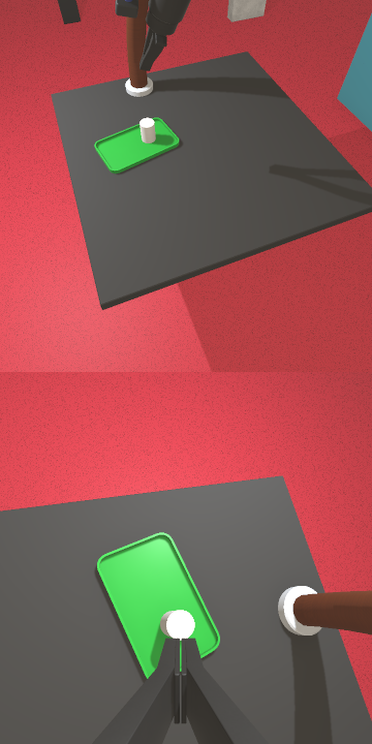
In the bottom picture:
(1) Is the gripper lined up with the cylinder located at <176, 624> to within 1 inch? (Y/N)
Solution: N
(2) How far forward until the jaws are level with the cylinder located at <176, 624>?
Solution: 0.196 metres
